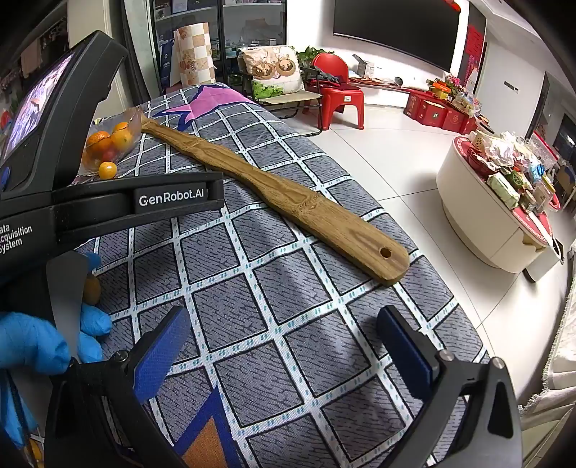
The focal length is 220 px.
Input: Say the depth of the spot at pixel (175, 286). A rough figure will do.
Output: 5 in
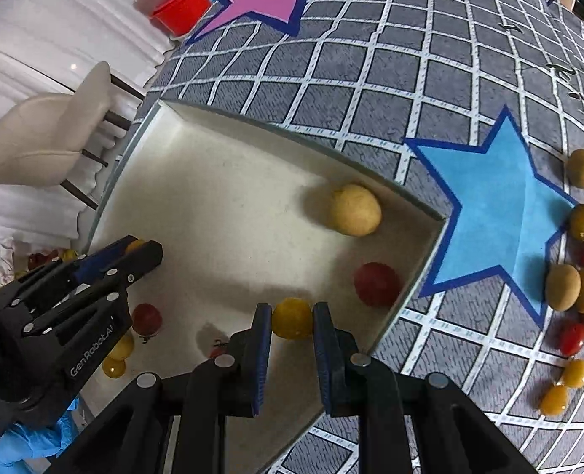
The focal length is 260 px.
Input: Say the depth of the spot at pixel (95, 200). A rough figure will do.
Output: 44 in
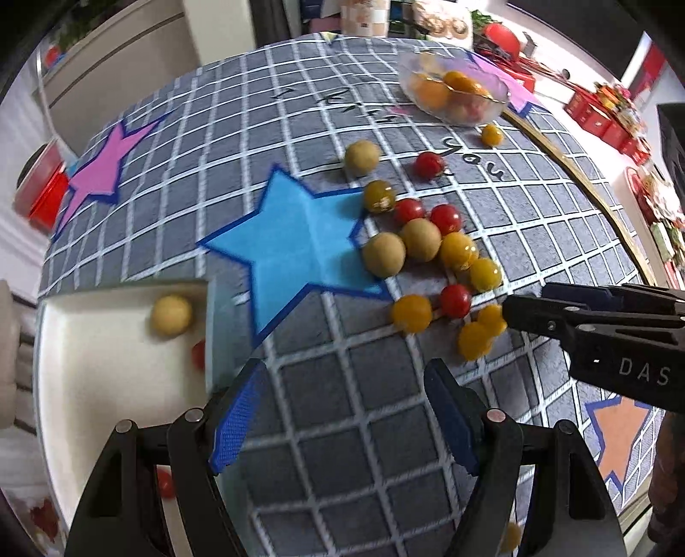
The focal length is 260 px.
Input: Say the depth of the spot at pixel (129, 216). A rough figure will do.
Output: 7 in
